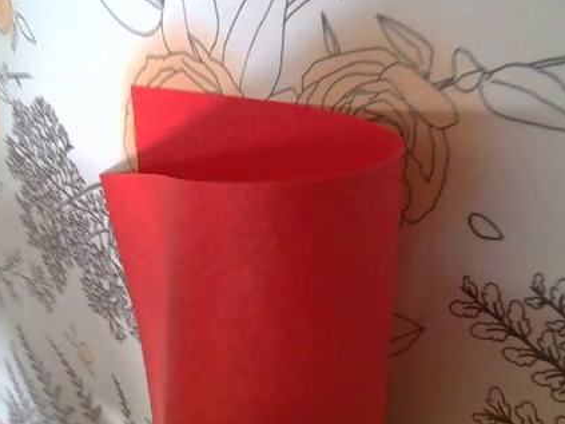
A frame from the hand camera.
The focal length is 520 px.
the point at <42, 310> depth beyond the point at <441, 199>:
106 millimeters.
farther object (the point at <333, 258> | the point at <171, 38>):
The point at <171, 38>.
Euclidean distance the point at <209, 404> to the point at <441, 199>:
41 millimeters.
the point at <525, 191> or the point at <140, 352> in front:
The point at <525, 191>.
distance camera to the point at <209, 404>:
67 millimeters.
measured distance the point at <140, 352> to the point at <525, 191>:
107 millimeters.
